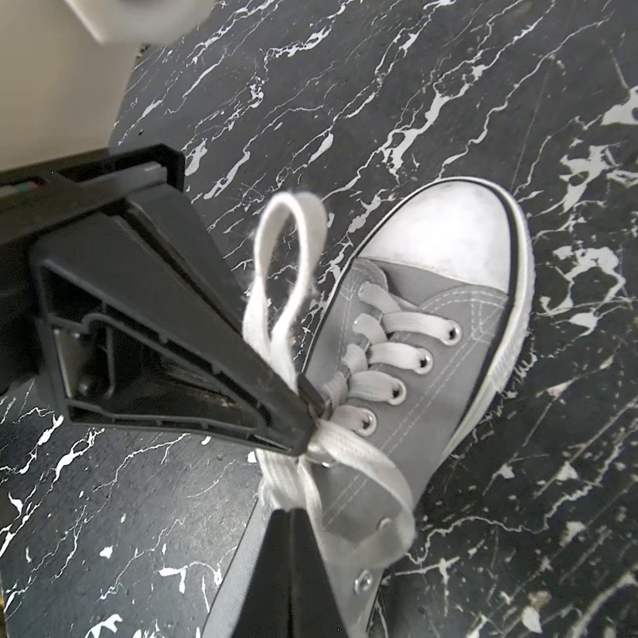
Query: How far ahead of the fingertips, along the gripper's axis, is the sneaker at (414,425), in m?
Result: 0.04
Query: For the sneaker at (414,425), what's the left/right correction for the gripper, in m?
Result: right: 0.04
